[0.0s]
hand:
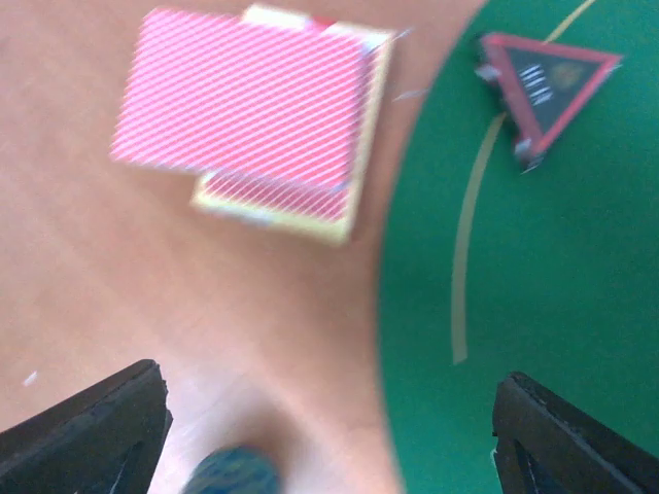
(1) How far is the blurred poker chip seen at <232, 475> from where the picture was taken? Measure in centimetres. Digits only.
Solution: 14.9
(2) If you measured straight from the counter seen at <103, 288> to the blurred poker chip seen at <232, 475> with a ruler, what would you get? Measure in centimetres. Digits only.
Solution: 9.6
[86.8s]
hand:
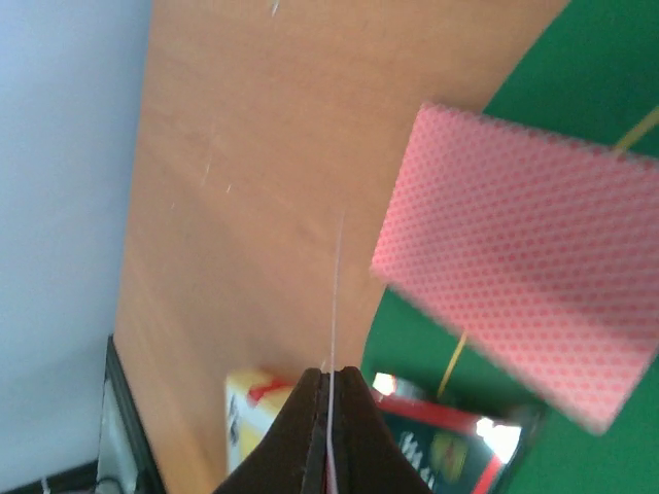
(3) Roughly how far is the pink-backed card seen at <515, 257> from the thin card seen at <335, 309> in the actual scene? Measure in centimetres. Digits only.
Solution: 8.7
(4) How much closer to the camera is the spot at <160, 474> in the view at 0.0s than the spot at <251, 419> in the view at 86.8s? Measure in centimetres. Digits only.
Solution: 3.4
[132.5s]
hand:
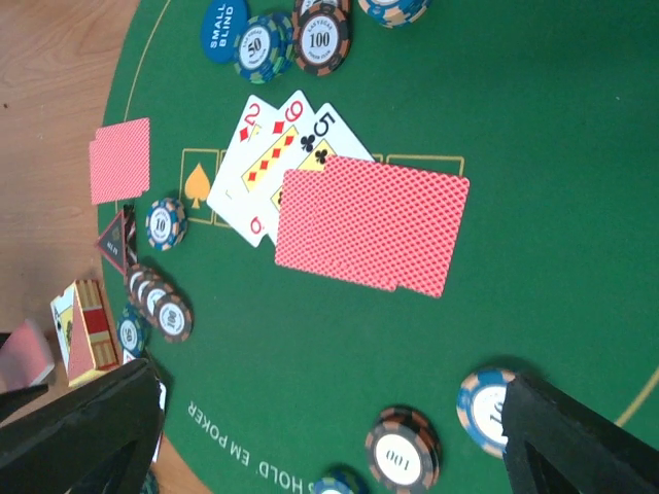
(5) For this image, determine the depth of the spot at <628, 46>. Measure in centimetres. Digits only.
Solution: 16.4
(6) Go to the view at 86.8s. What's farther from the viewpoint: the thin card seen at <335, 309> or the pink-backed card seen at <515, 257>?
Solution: thin card
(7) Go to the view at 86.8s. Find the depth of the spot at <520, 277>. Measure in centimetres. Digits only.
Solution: 11.3
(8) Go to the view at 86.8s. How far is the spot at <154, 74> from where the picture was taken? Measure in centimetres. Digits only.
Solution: 36.3
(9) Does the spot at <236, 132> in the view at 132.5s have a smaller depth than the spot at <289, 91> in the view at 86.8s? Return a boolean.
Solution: false
